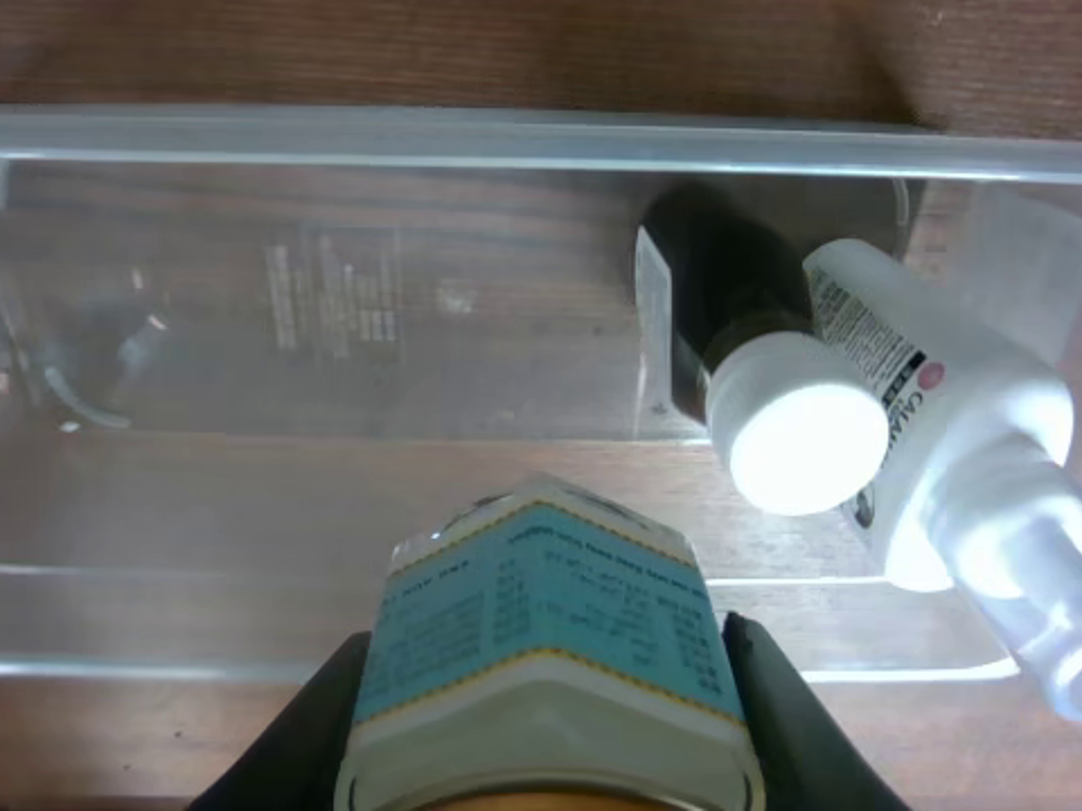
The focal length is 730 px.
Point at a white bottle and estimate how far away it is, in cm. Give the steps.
Pixel: (972, 514)
Endpoints: (878, 559), (1072, 427)
Apparent span = sqrt((1072 - 878)^2 + (559 - 427)^2) = 235 px
Physical span ≈ 4.9 cm
Distance from the camera = focal length * physical span / apparent span = 730 * 4.9 / 235 = 15.2 cm
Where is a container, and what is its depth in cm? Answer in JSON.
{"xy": [201, 336], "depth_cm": 25.0}
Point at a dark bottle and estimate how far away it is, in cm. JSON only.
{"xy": [776, 393], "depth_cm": 13.3}
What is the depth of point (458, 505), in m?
0.286
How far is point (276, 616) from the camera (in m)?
0.313
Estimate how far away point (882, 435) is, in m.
0.135
